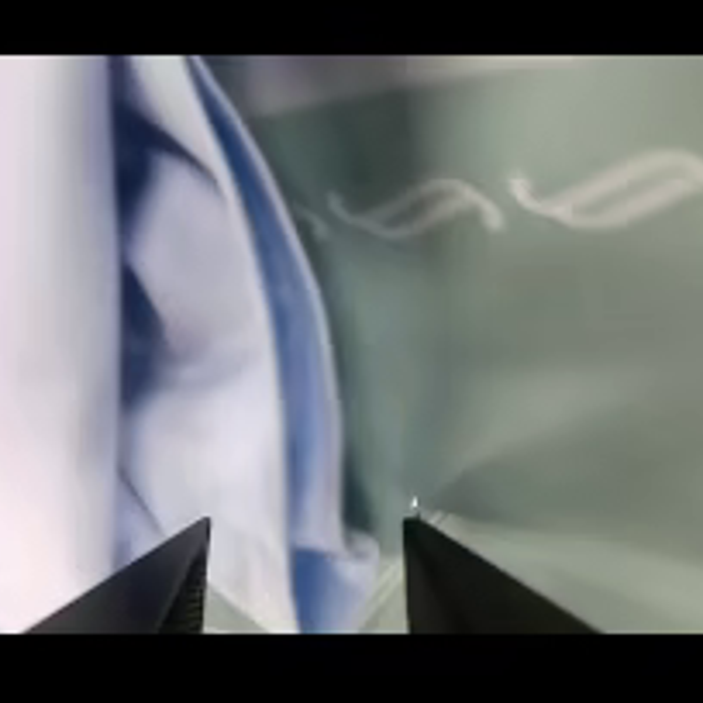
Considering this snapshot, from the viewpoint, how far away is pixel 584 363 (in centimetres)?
14.7

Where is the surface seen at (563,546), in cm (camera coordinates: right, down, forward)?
(4.4, 4.1, 16.8)

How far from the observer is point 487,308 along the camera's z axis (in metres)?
0.153

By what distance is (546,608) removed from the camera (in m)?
0.144

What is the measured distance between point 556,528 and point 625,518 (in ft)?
0.049

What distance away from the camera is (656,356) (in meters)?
0.140

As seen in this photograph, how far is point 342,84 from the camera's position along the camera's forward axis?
0.149 m

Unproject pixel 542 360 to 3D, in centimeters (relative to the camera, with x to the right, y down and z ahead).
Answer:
(3.6, 0.2, 15.2)

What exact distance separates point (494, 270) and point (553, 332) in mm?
16

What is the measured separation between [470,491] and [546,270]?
0.055m

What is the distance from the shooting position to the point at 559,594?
173 millimetres

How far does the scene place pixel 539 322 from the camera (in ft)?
0.488

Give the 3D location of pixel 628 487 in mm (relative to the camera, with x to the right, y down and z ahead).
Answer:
(53, 26, 154)

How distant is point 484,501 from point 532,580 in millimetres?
21

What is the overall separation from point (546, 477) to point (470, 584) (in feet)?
0.089

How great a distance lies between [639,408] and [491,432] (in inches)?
1.21

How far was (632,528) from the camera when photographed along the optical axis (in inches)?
6.19

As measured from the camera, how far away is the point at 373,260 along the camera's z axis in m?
0.162
